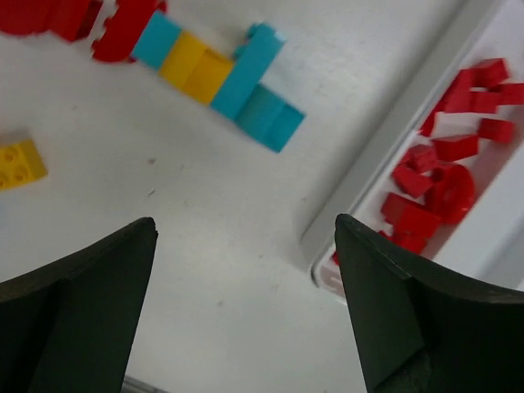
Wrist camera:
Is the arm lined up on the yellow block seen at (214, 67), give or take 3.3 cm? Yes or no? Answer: yes
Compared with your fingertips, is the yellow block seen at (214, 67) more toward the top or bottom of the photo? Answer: The yellow block seen at (214, 67) is nearer the top of the photo than the fingertips.
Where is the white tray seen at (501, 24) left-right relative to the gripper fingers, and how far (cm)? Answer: Maybe 18.9 cm to the right.
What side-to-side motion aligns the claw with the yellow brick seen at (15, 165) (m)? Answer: Close to 0.175 m to the left.
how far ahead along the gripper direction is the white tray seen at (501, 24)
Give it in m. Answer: 0.177 m.
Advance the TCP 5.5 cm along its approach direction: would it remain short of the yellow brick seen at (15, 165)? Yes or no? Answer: yes
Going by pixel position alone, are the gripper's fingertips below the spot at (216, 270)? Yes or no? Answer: No.
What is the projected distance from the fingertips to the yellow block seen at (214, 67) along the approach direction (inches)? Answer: 4.4 in along the approach axis.
